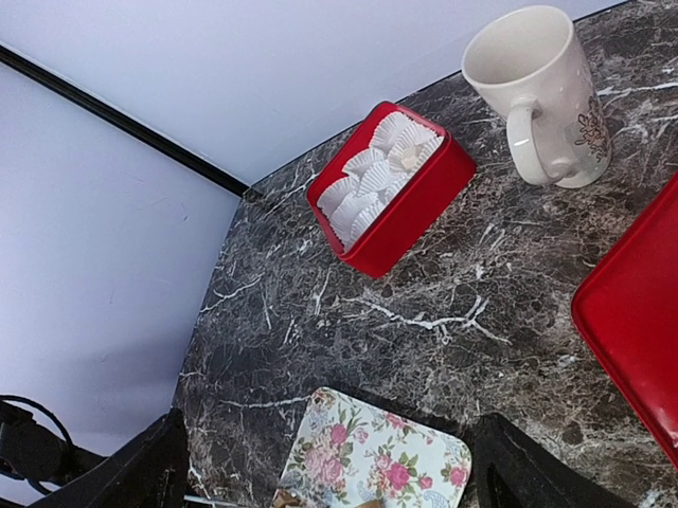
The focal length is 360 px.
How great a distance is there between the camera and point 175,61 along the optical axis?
24.37 inches

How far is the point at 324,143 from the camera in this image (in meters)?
0.766

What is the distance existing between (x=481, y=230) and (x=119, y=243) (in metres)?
0.798

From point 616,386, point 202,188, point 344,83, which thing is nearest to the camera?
point 616,386

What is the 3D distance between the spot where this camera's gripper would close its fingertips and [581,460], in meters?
0.210

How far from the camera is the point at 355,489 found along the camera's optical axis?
30.3cm

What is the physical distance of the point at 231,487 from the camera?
0.450 meters

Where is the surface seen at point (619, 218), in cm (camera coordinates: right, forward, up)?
(23.2, 22.6, 2.9)

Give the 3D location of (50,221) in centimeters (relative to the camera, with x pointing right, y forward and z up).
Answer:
(-65.7, 67.9, 7.8)

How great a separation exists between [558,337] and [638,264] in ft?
0.275

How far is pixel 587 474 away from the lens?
6.68 inches

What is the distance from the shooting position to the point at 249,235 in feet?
2.618

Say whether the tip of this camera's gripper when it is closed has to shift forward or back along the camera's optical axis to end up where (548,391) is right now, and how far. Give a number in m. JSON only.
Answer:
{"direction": "forward", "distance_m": 0.128}

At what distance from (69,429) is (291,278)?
2.124 ft

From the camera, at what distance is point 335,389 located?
0.393 m

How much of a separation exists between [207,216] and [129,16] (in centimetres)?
55.6

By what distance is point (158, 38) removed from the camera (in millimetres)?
565

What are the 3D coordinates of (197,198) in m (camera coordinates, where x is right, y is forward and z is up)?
(-0.358, 0.938, 0.153)

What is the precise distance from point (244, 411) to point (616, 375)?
0.488 metres

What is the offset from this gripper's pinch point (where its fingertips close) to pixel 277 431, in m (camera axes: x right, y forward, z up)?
(-0.069, 0.341, -0.179)

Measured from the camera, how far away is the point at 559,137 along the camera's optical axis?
0.706 feet

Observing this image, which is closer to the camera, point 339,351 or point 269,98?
point 339,351

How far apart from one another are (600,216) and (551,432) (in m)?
0.175

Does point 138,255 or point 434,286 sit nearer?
point 434,286

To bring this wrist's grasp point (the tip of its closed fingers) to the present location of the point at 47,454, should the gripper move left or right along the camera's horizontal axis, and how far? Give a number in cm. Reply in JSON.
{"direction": "left", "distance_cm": 26.0}

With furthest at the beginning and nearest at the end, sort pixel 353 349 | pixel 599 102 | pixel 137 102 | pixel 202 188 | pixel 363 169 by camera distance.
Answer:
pixel 202 188, pixel 137 102, pixel 363 169, pixel 353 349, pixel 599 102
